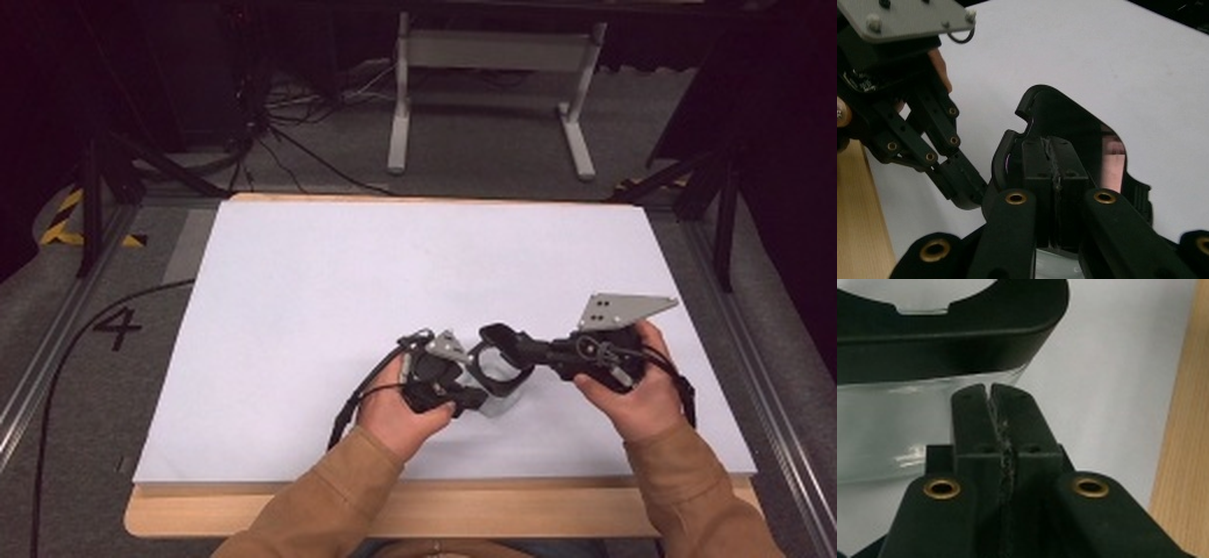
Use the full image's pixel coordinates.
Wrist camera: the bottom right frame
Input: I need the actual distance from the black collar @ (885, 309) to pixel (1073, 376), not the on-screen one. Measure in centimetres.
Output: 13.8 cm.
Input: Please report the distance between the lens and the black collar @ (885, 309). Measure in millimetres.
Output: 80 mm.
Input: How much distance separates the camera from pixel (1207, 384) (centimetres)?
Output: 24.7 cm.
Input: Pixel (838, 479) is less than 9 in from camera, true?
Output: Yes.
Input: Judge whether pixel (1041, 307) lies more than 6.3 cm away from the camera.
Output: Yes.
